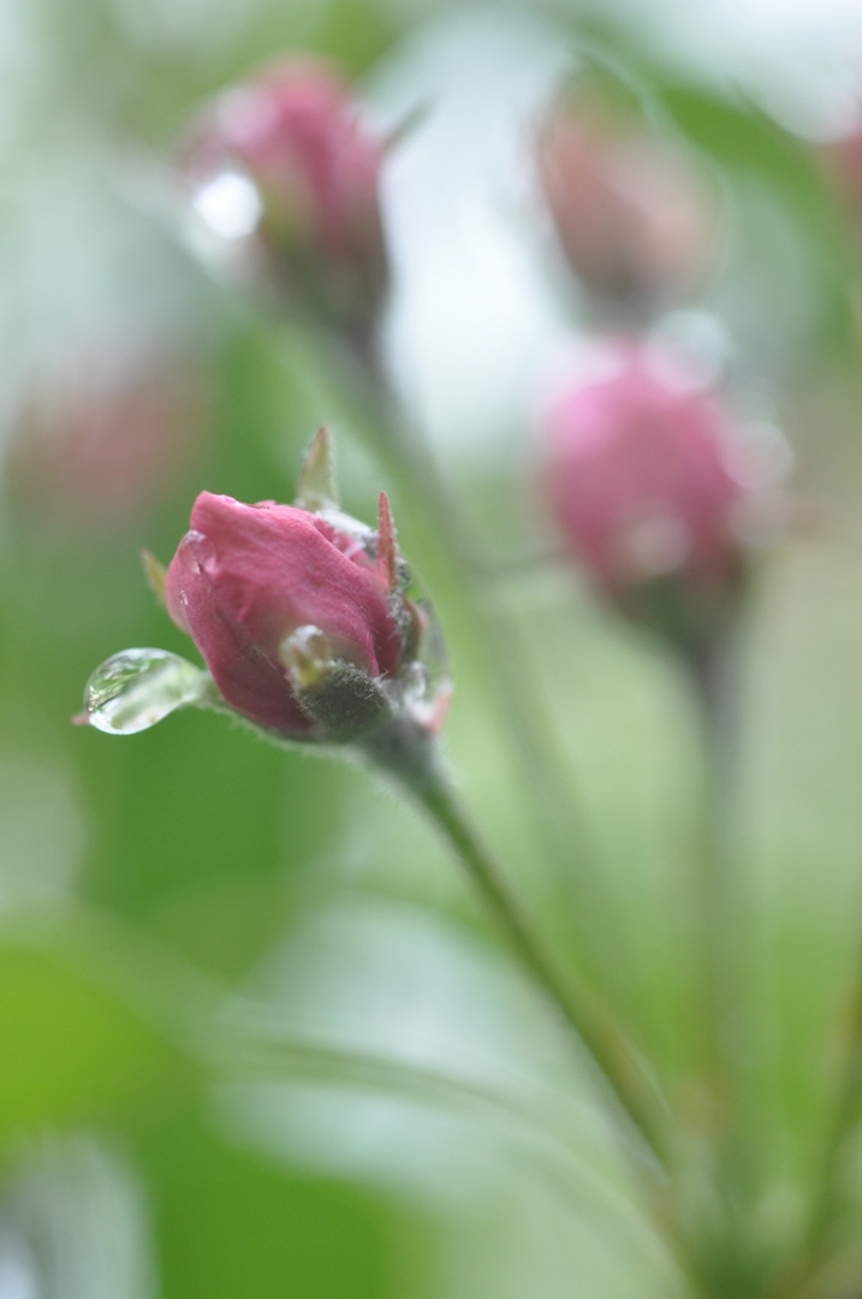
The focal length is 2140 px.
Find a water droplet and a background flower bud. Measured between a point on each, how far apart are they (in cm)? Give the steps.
Water droplet: at (142, 690), depth: about 8.5 cm
Background flower bud: at (648, 488), depth: about 11.6 cm
Gap across the image: about 2.5 cm
Depth gap = 11.6 - 8.5 = 3.1 cm
Total distance = sqrt(gap across the image^2 + depth gap^2) = sqrt(2.5^2 + 3.1^2) = 4.0 cm
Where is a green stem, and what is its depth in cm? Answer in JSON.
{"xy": [720, 970], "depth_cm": 11.1}
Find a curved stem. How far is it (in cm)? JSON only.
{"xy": [489, 642], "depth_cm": 11.9}
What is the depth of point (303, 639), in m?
0.083
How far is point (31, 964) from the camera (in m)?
0.106
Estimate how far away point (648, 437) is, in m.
0.116
